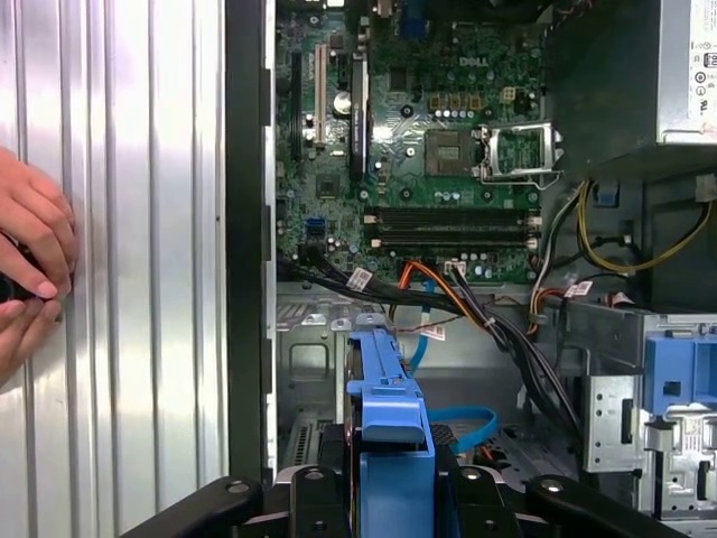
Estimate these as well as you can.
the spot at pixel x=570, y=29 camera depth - 370 millimeters
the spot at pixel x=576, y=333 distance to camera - 349 millimeters
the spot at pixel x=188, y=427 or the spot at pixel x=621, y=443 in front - The spot at pixel x=621, y=443
